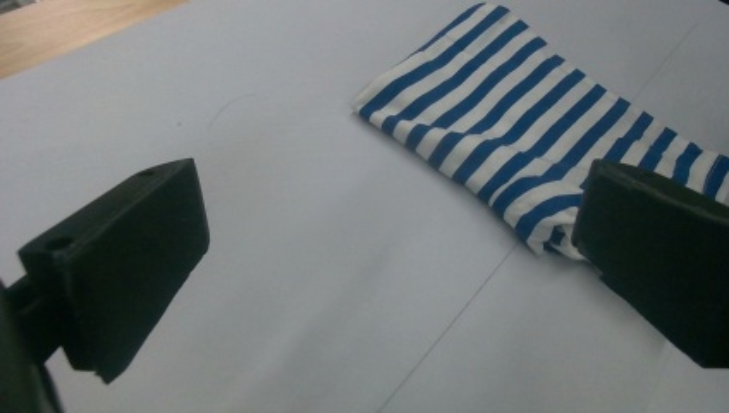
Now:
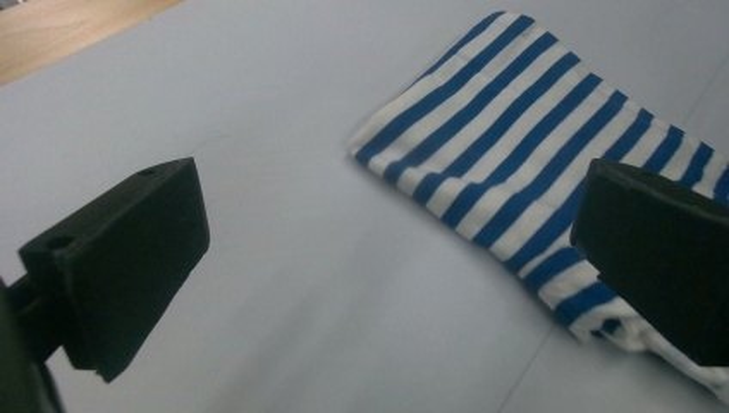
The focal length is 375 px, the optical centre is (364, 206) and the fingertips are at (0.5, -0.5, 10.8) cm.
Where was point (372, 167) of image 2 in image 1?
[372, 121]
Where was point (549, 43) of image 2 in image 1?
[521, 29]
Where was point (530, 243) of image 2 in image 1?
[497, 175]
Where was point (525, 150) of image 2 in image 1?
[499, 111]
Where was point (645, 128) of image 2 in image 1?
[598, 98]
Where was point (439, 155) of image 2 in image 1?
[428, 112]
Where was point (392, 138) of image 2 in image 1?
[389, 98]
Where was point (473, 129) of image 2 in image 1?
[457, 94]
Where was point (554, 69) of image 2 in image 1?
[524, 50]
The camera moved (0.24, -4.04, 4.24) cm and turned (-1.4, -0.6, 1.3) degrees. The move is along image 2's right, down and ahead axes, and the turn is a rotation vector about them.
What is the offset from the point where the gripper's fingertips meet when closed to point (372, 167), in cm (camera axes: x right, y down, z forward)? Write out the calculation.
In image 1: (372, 121)
Lens distortion: small
Without the rotation = (372, 121) rotated by (1.4, 0.6, -1.3) degrees = (374, 111)
Parallax in y = 111 - 167 = -56 px
Pixels from centre = 111 - 206 = -95 px
Depth = (focal length * move down - pixels from centre * move ahead) / parallax = (375 * (-4.04) - (-95) * 4.24) / (-56) = (-1515 - (-402.8)) / (-56) = -1112.2 / (-56) = 19.9 cm
Right of the camera = (x - centre x) * depth / focal length = (372 - 364) * 19.9 / 375 = 0.4 cm
Down from the camera = (y - centre y) * depth / focal length = (167 - 206) * 19.9 / 375 = -2.1 cm
Offset = (right, down, depth) - fingertips = (0.4, -2.1, 19.9) - (0.5, -0.5, 10.8) = (-0.1, -1.6, 9.1) cm
Would closing now pinch that exact spot? no
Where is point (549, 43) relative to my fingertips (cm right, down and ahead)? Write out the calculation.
In image 1: (521, 29)
Lens distortion: small
Without the rotation = (521, 29) rotated by (1.4, 0.6, -1.3) degrees = (523, 13)
Parallax in y = 13 - 43 = -30 px
Pixels from centre = 13 - 206 = -193 px
Depth = (focal length * move down - pixels from centre * move ahead) / parallax = (375 * (-4.04) - (-193) * 4.24) / (-30) = (-1515 - (-818.32)) / (-30) = -696.68 / (-30) = 23.2 cm
Right of the camera ~ 11.6 cm
Down from the camera ~ -10.2 cm
Offset = (right, down, depth) - fingertips = (11.6, -10.2, 23.2) - (0.5, -0.5, 10.8) = (11.1, -9.7, 12.4) cm
Would closing now pinch that exact spot? no
